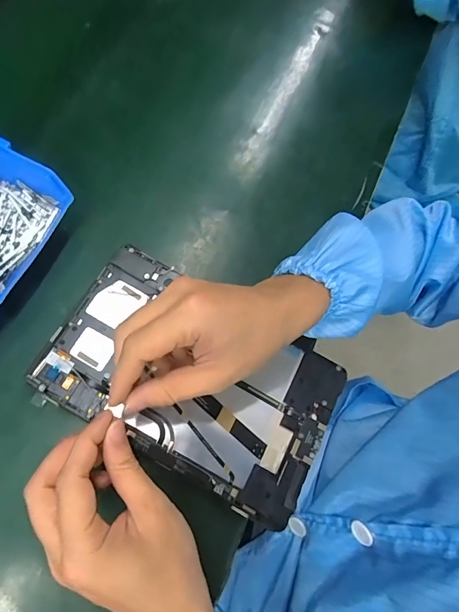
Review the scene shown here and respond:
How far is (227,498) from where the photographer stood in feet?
1.002

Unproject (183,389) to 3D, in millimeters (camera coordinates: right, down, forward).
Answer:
(-31, 55, 250)

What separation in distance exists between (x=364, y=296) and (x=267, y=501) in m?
0.181

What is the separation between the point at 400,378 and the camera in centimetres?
108.1

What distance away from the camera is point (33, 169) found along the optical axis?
0.331 m

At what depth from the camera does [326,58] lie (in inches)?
21.38

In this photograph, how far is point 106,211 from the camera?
0.644 meters

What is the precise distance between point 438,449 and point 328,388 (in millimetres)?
93

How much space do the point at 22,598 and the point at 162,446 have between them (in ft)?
0.492

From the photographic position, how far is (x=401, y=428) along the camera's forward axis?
354 mm

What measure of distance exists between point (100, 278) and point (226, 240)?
0.140 m

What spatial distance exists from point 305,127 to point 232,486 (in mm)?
410

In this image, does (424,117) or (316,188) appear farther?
(424,117)

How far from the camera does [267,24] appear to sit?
0.534 m

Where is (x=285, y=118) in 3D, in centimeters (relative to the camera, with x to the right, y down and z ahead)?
(6.4, -22.5, 48.2)

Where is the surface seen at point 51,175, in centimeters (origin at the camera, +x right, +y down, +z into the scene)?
(-15.6, -11.3, 32.8)

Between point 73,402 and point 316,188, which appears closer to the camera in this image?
point 73,402

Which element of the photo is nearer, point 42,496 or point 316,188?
point 42,496

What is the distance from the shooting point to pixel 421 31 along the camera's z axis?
0.596 m

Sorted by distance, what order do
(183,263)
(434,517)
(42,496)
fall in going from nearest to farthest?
1. (42,496)
2. (434,517)
3. (183,263)

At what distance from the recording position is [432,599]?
24.3 cm

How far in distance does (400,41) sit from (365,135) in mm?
217

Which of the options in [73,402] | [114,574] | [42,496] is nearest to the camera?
[114,574]
